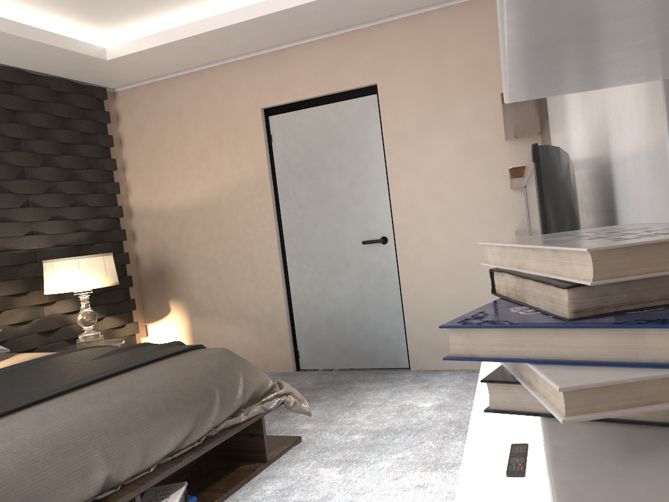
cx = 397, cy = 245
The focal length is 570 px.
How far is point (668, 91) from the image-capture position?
0.68 meters

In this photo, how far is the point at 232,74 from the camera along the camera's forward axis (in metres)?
4.56

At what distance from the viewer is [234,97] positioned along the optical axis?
457 cm

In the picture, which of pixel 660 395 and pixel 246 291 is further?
pixel 246 291

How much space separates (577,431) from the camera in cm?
37

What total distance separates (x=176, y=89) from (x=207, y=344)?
2147 mm

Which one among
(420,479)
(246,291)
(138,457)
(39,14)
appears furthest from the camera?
(246,291)

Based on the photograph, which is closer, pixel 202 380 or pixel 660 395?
pixel 660 395

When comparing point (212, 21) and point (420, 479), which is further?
point (212, 21)

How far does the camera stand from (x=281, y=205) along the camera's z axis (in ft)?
15.0

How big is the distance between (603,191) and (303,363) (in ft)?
12.3

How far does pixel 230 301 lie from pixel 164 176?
1.22 m

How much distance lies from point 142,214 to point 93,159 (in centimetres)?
59

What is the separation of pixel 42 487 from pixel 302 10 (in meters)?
3.00

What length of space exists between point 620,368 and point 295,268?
431cm

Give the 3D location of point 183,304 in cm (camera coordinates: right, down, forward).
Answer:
(-184, 51, 493)

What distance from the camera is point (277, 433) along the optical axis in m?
3.20

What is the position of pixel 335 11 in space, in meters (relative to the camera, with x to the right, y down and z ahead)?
(-0.41, -1.53, 3.76)

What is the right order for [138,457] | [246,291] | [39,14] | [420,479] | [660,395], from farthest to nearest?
1. [246,291]
2. [39,14]
3. [420,479]
4. [138,457]
5. [660,395]

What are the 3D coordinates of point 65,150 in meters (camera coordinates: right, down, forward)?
(-2.58, -0.74, 4.46)

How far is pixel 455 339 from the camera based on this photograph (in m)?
0.41

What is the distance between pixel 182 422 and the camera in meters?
2.31

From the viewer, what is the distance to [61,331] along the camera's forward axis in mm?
4267
